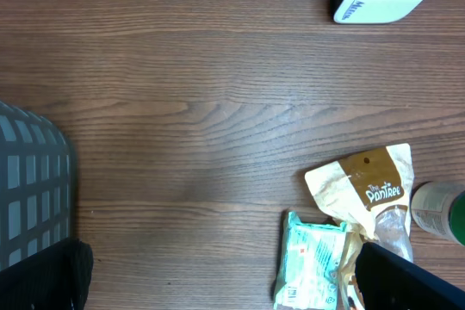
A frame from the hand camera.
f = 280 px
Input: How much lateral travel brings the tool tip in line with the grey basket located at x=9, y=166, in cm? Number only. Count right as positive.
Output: -15.0
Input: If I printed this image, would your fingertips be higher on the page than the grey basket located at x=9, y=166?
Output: no
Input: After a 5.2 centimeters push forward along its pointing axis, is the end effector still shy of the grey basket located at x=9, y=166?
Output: yes
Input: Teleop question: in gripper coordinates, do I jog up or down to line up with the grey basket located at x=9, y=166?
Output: down
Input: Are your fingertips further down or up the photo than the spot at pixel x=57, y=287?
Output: up
